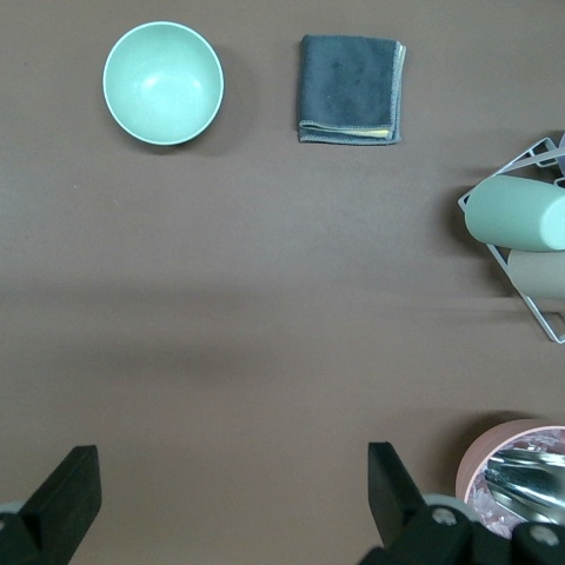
### From where this photo was taken, how far away is the grey cloth (cm)?
54.1 cm.

### Estimate the grey cloth's real width, not how big it looks in the image. Use cm.
12.1 cm.

### Say the depth of the pink cup. Use cm.
52.3 cm.

### Estimate the camera's range to the mint bowl. Use cm.
54.4 cm.

